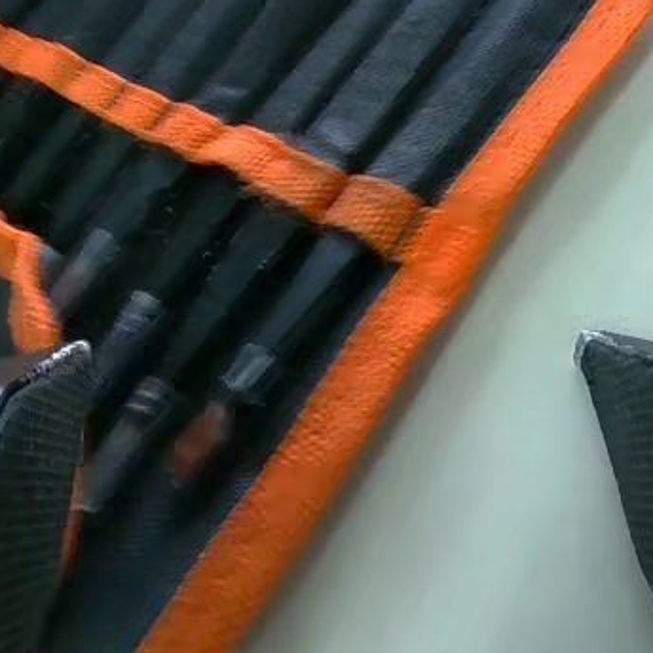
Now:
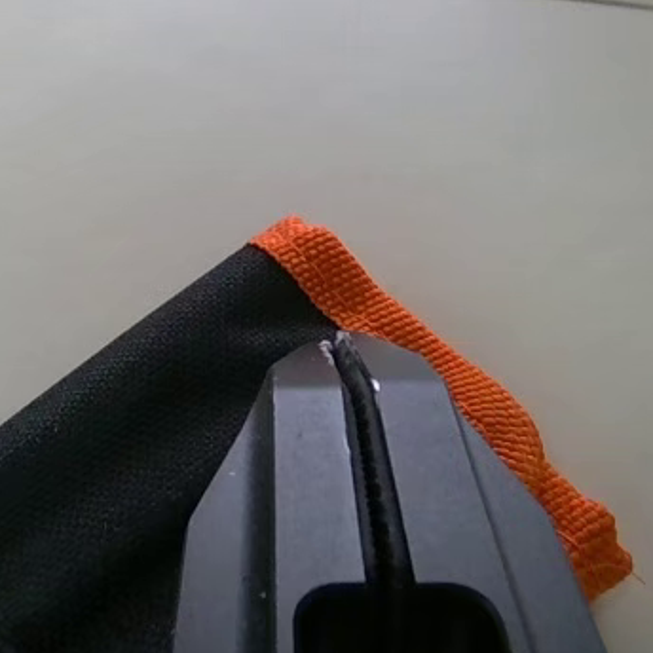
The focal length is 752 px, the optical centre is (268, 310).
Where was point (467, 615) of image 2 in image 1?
on the gripper
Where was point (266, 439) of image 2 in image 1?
on the gripper
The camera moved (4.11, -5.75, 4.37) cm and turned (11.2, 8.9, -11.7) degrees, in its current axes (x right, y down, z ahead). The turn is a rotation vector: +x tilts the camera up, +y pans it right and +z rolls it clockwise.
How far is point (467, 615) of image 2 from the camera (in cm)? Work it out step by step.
Match in image 1: it moves with the camera, so can't triangulate
Estimated depth ≈ 5.8 cm
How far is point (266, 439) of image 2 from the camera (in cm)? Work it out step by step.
Match in image 1: it moves with the camera, so can't triangulate
Estimated depth ≈ 7.0 cm
